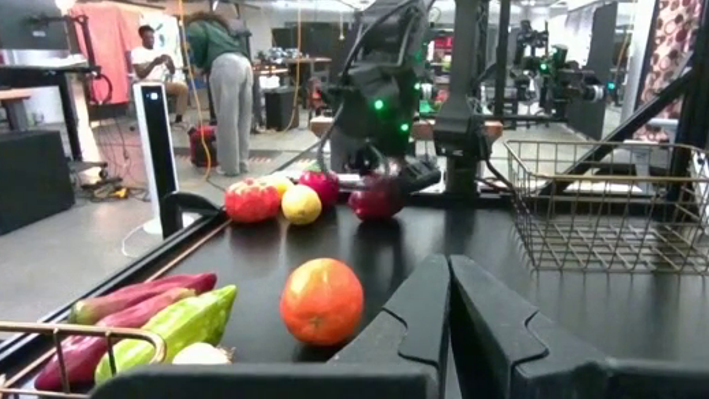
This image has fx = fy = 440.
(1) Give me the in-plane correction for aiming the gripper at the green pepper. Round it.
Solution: Jog 19 cm left and 15 cm down.
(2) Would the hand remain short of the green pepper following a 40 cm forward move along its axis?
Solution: No.
